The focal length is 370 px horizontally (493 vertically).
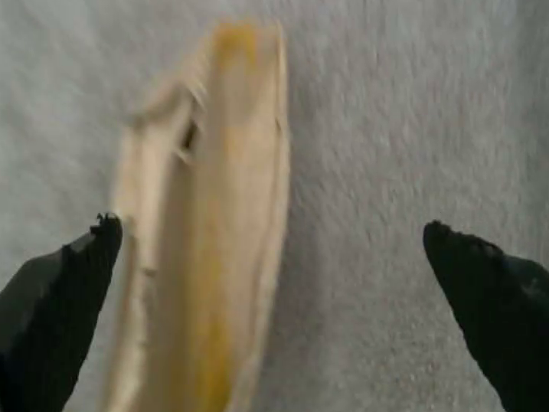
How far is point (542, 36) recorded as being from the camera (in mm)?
215

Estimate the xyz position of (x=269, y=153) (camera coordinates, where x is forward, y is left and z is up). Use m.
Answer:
(0.171, 0.003, 0.018)

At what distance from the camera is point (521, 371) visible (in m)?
0.089

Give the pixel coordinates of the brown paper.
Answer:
[207,277]

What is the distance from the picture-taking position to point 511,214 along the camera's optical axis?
7.97 inches

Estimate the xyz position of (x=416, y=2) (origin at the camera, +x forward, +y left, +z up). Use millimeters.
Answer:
(211, -76, 81)

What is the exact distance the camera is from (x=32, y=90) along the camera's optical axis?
18.4 centimetres

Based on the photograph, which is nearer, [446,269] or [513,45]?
[446,269]

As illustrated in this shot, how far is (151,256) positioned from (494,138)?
0.589 ft

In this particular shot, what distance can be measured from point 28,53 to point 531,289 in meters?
0.222

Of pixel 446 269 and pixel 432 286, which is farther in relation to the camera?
pixel 432 286

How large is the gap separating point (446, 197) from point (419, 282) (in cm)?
3.6

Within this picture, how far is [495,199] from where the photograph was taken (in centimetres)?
20.2

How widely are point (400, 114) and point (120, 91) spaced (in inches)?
5.72

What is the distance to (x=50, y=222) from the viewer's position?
177 mm

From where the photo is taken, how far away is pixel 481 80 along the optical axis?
209 mm

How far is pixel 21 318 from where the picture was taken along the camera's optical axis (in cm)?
7.0
